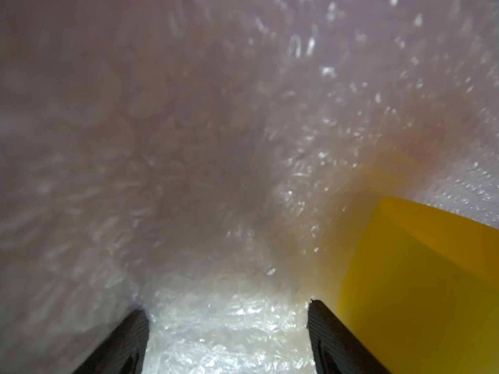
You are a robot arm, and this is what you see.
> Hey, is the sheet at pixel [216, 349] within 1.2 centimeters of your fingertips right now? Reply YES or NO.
NO
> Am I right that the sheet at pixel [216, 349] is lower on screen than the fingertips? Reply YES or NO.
YES
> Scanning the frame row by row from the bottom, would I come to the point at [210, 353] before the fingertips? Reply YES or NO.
YES
